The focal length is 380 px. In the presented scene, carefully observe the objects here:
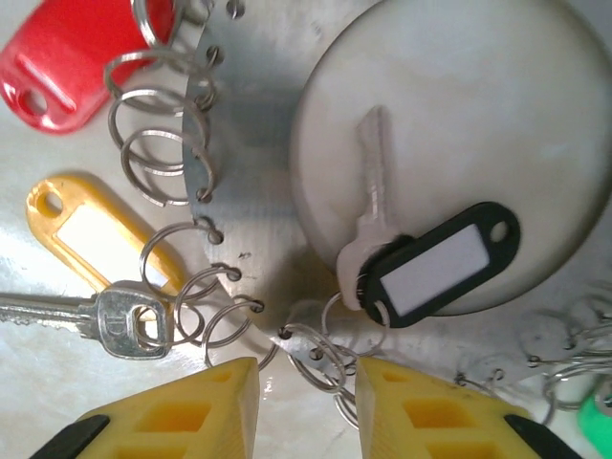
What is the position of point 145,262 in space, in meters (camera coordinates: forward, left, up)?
(0.105, 0.045, -0.008)

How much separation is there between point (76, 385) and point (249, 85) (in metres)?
0.104

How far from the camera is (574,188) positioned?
0.337 ft

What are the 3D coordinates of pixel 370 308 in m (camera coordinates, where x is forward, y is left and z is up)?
(0.101, -0.017, -0.020)

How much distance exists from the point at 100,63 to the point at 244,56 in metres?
0.033

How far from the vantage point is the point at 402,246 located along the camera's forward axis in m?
0.102

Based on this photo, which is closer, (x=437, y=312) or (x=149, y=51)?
(x=149, y=51)

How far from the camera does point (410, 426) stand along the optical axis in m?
0.061

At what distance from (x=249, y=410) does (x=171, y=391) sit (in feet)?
0.061

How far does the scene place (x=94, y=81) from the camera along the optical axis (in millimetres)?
89

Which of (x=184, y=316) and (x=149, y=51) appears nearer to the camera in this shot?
(x=149, y=51)

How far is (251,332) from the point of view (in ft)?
0.368

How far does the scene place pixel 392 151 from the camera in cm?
9.9

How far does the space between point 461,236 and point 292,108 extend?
5.5 cm

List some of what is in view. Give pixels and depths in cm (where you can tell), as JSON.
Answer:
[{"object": "small split ring", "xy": [311, 349]}, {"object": "black-tagged key", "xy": [435, 263], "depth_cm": 10.0}]

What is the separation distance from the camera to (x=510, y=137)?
0.099 m

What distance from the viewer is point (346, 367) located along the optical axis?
0.114 metres
